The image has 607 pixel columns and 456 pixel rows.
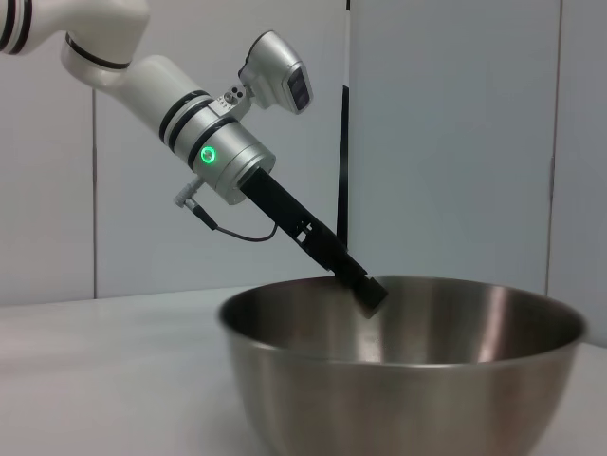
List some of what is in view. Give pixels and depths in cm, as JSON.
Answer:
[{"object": "bowl", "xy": [409, 381], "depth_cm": 25.8}]

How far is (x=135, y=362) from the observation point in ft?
1.74

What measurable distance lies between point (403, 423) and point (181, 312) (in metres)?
0.52

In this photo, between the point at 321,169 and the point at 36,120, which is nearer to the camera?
the point at 36,120

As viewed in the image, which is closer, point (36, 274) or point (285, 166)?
point (36, 274)

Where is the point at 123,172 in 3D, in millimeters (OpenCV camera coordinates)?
(-258, -79, 801)

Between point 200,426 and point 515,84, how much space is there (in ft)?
1.78

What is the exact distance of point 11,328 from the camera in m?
0.64

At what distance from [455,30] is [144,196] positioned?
0.49 metres

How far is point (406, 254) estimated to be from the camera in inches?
35.20

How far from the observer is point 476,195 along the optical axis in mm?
764

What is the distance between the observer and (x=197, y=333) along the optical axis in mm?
636

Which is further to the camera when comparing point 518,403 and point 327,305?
point 327,305

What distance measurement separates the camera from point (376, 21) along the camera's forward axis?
92.1cm

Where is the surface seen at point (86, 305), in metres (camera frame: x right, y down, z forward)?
(-0.297, 0.101, 0.771)

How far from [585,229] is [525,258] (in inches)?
3.40

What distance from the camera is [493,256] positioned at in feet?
2.45

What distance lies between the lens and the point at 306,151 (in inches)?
37.82
